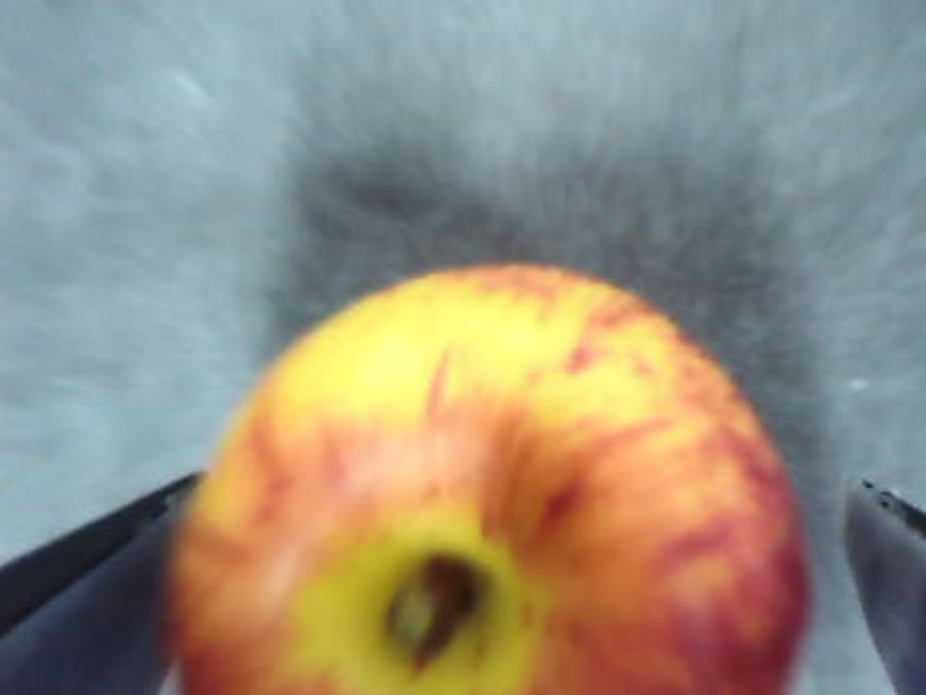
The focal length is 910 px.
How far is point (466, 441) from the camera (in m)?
0.088
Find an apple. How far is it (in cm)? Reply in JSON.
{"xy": [488, 539], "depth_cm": 8.8}
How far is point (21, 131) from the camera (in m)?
0.167
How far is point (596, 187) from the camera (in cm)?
15.6
